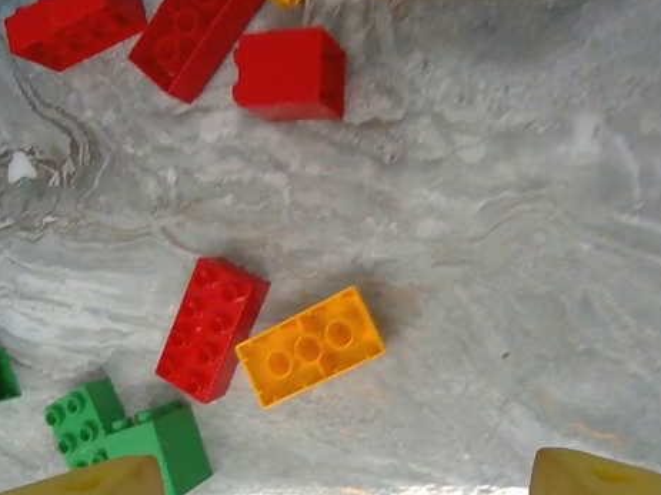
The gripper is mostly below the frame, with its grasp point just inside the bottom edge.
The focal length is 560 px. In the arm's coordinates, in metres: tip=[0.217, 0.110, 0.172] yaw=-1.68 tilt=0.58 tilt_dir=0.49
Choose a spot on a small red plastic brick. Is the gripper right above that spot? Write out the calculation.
Small red plastic brick: pixel (212, 3)
Spot straight below the gripper: (471, 357)
Error right in the picture ≈ -0.108 m
Error up in the picture ≈ 0.163 m
Picture right, in the arm's axes = (cos(yaw), sin(yaw)) = (cos(-1.68), sin(-1.68)) = (-0.109, -0.994)
Picture up, in the arm's axes = (-sin(yaw), cos(yaw)) = (0.994, -0.109)
Move = error right * picture right + error up * picture up = -0.108 * (-0.109, -0.994) + 0.163 * (0.994, -0.109) = (0.174, 0.090) m
Goal = tip + move = (0.217, 0.110) + (0.174, 0.090) = (0.391, 0.200) m
Length of the move = sqrt(0.174^2 + 0.090^2) = 0.196 m
Lined up (within 0.02 m)? 0.196 >= 0.02, so no
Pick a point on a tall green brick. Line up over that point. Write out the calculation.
Tall green brick: pixel (163, 432)
Spot straight below the gripper: (471, 357)
Error right in the picture ≈ -0.140 m
Error up in the picture ≈ -0.035 m
Picture right, in the arm's axes = (cos(yaw), sin(yaw)) = (cos(-1.68), sin(-1.68)) = (-0.109, -0.994)
Picture up, in the arm's axes = (-sin(yaw), cos(yaw)) = (0.994, -0.109)
Move = error right * picture right + error up * picture up = -0.140 * (-0.109, -0.994) + (-0.035) * (0.994, -0.109) = (-0.020, 0.143) m
Goal = tip + move = (0.217, 0.110) + (-0.020, 0.143) = (0.197, 0.253) m
Length of the move = sqrt((-0.020)^2 + 0.143^2) = 0.144 m
Lined up before the move (within 0.02 m)? 0.144 >= 0.02, so no
